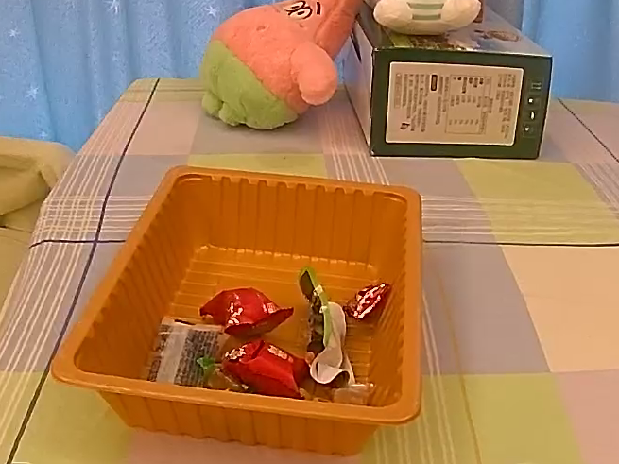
In terms of the image's left and right, which way does the green box at <470, 93> go to reach the pink-green plush? -> left
Is the pink-green plush too wide to fit between the fingers when they open to 80 mm? (yes/no) -> yes
